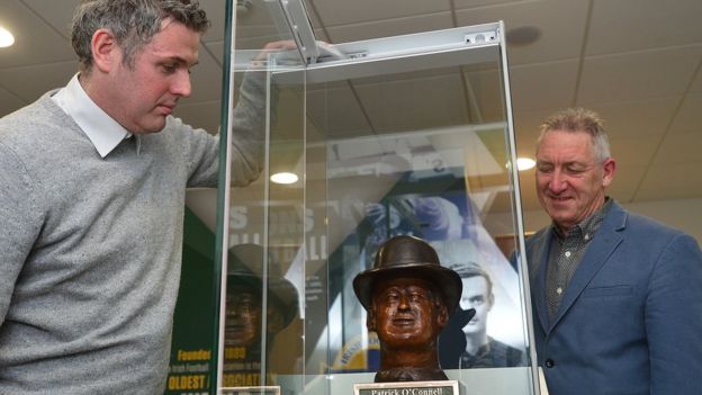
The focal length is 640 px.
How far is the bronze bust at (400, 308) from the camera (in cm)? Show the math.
Edges: (405, 234), (405, 381)
Actual size: about 32.1 cm
Size in the image = 381 - 234 = 147 px
Distance from the camera = focal length * actual size / size in the image = 640 * 32.1 / 147 = 139.8 cm
